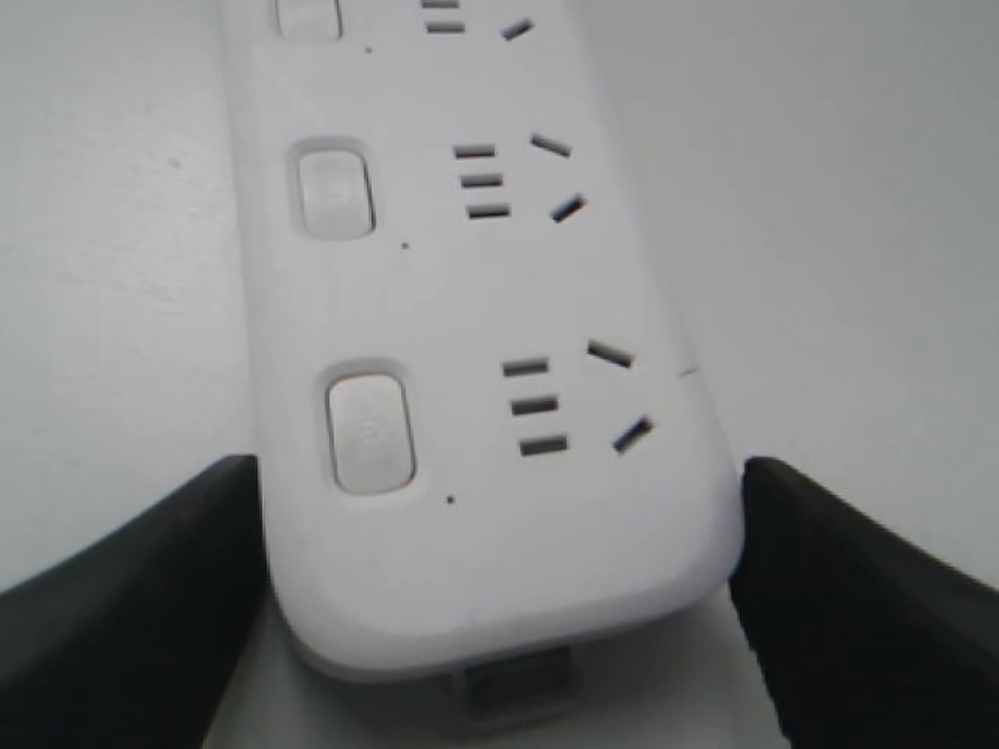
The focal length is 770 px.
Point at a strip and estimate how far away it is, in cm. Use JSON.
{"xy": [470, 312], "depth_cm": 12.1}
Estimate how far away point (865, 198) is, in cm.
18.7
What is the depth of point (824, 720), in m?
0.093
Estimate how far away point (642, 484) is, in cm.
11.3
